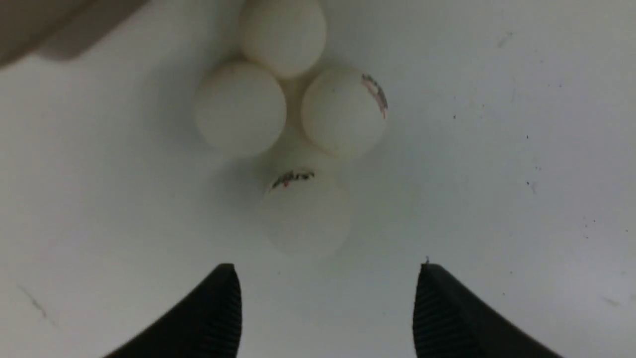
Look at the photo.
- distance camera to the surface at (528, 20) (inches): 10.1
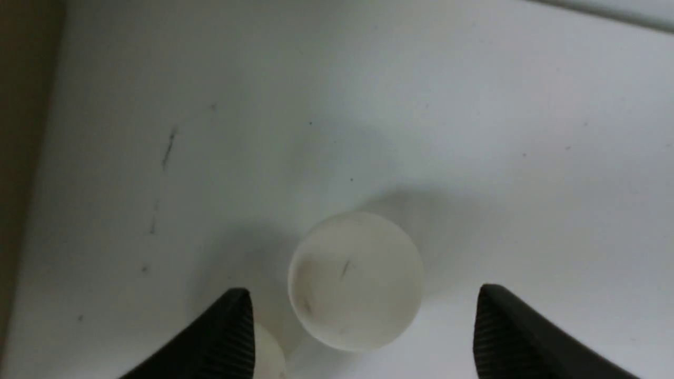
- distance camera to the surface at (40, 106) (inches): 6.7
